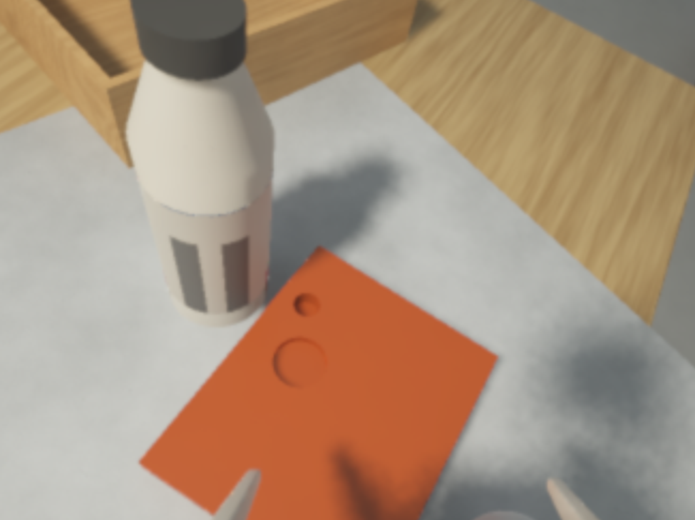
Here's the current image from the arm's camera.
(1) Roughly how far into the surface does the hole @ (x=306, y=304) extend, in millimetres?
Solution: 10
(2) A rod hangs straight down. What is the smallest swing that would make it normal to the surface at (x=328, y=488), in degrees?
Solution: 0
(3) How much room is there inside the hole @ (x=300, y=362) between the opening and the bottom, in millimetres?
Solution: 5
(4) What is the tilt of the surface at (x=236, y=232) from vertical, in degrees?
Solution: 0
